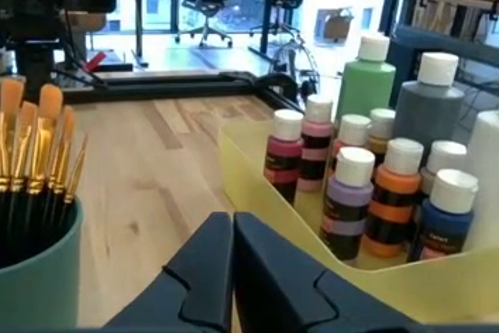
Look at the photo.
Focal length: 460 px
Guess how far the purple bottle at 348,189 is from the lens. Give it in centimetres. 37.5
Looking at the picture, what's the actual width of the white cap at 451,196? Give it in centimetres. 2.5
how far apart the translucent yellow rectangular tray at 461,287 and the purple bottle at 348,189
Give it in centimetres. 10.6
I want to know how far the white cap at 451,196 is from the cup at 20,297. Give it in centimetres. 27.6
So which is further, the translucent yellow rectangular tray at 461,287 or the cup at 20,297? translucent yellow rectangular tray
